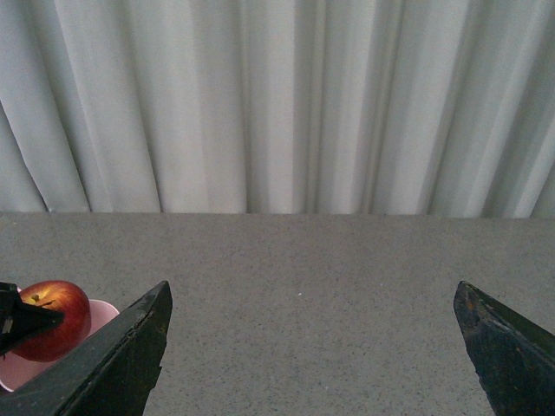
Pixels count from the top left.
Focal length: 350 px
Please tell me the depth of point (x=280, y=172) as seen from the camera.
around 67.4 centimeters
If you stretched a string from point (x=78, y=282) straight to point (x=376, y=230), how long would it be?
around 51.7 centimeters
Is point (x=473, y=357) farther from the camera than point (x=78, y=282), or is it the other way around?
point (x=78, y=282)
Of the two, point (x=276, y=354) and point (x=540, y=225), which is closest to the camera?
point (x=276, y=354)
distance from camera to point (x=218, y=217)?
around 69.3 centimeters
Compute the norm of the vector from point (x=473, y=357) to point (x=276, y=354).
around 35.6 centimeters
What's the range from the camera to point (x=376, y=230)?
around 65.8 centimeters
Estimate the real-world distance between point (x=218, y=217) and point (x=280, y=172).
around 15.4 centimeters
